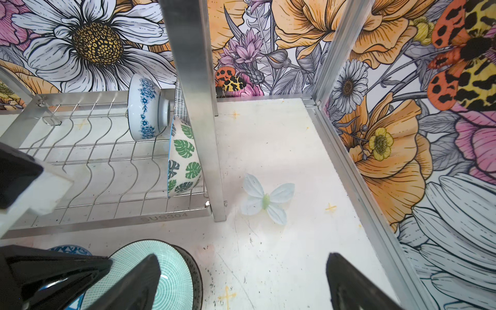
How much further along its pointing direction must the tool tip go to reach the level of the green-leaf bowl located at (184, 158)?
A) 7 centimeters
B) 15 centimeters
B) 15 centimeters
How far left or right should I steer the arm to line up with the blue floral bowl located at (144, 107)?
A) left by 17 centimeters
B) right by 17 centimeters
A) left by 17 centimeters
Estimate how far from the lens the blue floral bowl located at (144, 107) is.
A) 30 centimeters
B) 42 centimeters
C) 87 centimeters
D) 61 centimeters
A) 30 centimeters
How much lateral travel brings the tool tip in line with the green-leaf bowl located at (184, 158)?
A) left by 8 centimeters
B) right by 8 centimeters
A) left by 8 centimeters
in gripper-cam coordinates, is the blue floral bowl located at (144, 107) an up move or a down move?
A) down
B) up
B) up
